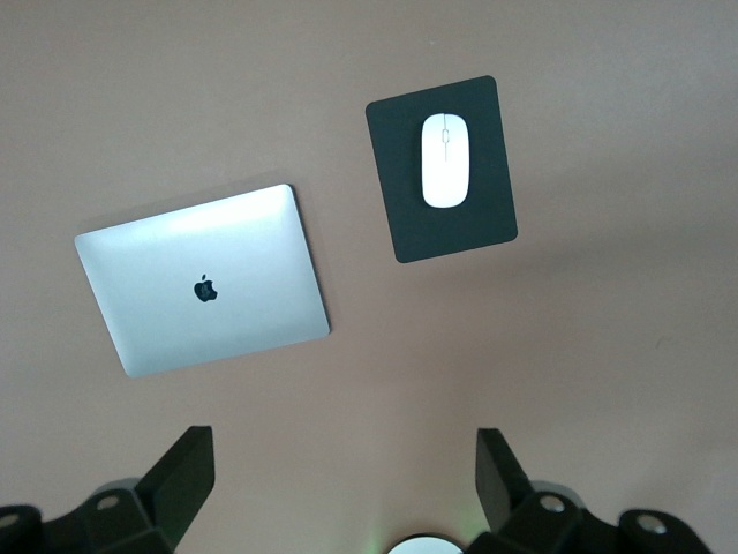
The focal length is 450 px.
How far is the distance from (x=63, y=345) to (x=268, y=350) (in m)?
0.295

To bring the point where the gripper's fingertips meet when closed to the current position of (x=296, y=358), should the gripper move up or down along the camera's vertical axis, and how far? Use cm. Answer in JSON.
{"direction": "down", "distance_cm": 4.6}

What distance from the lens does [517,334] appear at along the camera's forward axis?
62.3 cm

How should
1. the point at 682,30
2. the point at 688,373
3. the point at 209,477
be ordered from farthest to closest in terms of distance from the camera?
the point at 688,373 > the point at 682,30 > the point at 209,477

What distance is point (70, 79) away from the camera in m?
0.554

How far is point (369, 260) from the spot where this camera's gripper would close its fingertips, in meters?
0.447

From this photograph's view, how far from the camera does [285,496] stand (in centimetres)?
68.9

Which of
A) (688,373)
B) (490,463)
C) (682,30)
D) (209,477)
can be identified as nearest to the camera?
(490,463)

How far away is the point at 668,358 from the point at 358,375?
17.39 inches

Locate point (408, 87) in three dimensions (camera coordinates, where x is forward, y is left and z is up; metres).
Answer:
(0.551, -0.045, 0.241)

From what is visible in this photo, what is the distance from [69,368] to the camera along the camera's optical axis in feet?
2.111

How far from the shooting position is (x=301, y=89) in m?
0.553

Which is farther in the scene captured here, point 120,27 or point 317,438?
point 317,438

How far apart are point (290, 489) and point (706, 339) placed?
0.645 metres

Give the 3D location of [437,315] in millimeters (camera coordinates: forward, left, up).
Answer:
(619, -90, -46)

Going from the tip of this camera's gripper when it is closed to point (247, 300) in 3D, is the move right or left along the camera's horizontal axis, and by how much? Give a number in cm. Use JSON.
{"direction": "left", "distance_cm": 16.1}

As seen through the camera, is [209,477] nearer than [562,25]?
Yes

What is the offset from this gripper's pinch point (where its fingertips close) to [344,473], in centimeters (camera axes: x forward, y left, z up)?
(51.4, 3.3, -22.9)

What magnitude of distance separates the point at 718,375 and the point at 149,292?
0.811m

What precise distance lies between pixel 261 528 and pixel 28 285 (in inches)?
19.54

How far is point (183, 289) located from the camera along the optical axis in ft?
1.994

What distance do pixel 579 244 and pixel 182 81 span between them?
551 millimetres

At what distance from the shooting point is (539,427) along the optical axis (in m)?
0.657

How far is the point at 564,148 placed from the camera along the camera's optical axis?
56.5cm

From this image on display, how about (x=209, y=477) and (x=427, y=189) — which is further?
(x=427, y=189)

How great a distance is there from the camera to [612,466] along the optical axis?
67.1 centimetres

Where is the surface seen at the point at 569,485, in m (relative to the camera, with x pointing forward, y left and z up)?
(0.679, -0.301, -0.311)
